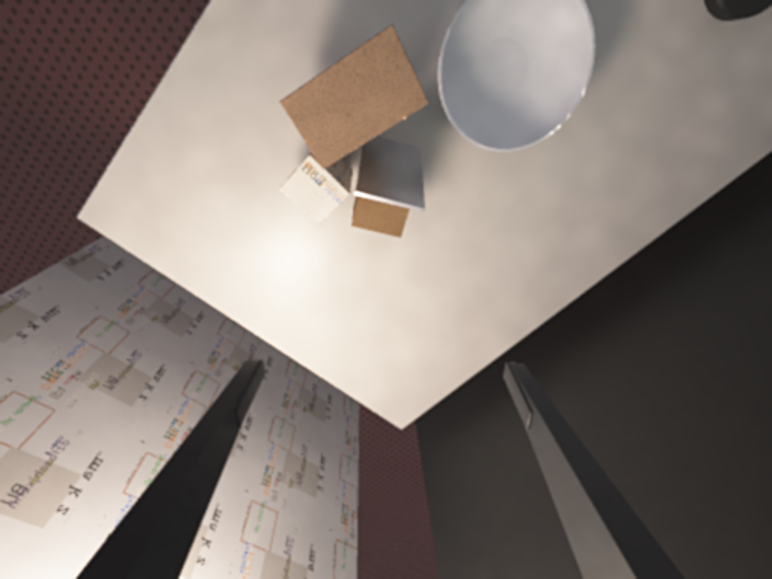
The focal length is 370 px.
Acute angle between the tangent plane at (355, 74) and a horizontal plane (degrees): 0
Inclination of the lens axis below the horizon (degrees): 61
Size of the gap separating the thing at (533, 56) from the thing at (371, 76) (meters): 0.03
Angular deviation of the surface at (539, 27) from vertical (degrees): 54
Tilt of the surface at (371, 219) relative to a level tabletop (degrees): 0
